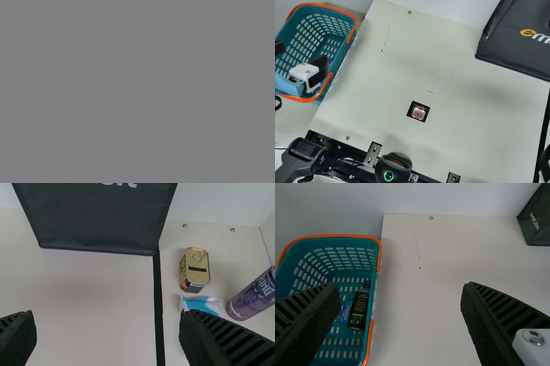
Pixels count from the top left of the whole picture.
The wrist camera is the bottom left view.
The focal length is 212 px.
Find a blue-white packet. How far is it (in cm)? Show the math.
Location: (201, 305)
Endpoints: (180, 302), (223, 308)
Span in pixels = sqrt((223 - 180)^2 + (308 - 302)^2) = 43 px
Actual span: about 8.7 cm
Depth = focal length * actual span / span in pixels = 212 * 8.7 / 43 = 42.9 cm
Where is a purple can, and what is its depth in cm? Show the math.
Location: (261, 291)
Endpoints: (255, 279), (270, 306)
Span in pixels = sqrt((270 - 255)^2 + (306 - 279)^2) = 31 px
Actual span: about 5.7 cm
Depth = focal length * actual span / span in pixels = 212 * 5.7 / 31 = 39.0 cm
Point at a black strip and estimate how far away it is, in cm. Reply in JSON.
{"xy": [160, 335], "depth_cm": 45.1}
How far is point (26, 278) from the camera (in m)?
0.485
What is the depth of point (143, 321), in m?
0.462
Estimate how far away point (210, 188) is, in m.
0.515
